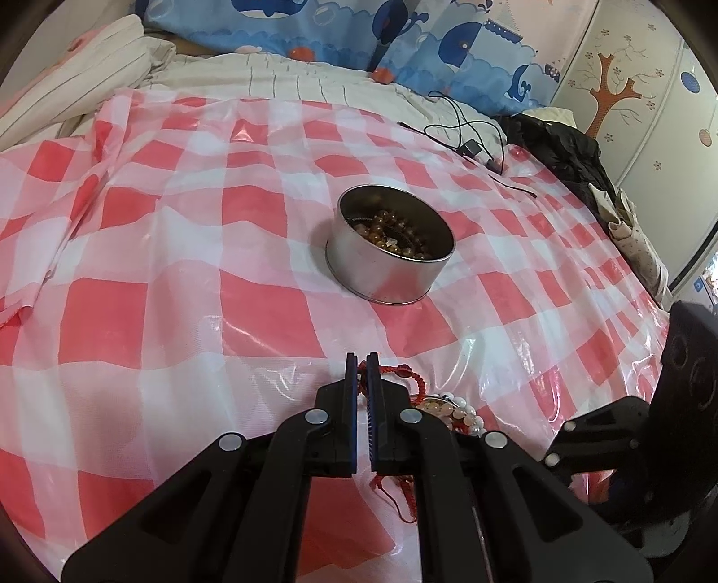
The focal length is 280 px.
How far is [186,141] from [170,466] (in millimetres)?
335

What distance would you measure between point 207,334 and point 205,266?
0.139 ft

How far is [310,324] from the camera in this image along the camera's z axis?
0.160m

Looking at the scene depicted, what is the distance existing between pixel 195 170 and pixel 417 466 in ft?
0.968

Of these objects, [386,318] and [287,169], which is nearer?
[386,318]

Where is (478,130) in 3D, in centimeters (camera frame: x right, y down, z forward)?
(37.7, -50.6, 69.4)

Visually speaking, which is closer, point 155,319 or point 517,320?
point 155,319

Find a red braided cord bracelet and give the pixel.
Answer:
[417,381]

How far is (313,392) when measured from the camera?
0.433ft

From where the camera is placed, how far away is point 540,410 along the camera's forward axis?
17.4 centimetres

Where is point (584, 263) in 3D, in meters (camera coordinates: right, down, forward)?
(0.442, -0.058, 0.401)

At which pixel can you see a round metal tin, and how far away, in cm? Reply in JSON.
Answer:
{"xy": [385, 278], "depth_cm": 19.3}

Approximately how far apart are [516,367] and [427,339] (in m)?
0.084

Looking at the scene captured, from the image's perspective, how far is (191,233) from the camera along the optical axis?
149 millimetres

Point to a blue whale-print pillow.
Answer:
(448, 40)

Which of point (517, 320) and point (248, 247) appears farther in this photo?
point (517, 320)

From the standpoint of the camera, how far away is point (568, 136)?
22.36 inches

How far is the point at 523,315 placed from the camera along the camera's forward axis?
229 millimetres

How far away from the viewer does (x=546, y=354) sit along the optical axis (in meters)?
0.210

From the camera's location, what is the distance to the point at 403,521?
0.339ft
